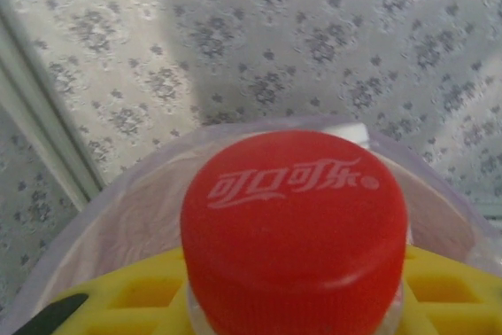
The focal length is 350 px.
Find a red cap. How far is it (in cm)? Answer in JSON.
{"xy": [294, 215], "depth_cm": 5.3}
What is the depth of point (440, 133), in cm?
46.8
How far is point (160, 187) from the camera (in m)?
0.25
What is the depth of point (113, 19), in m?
0.33
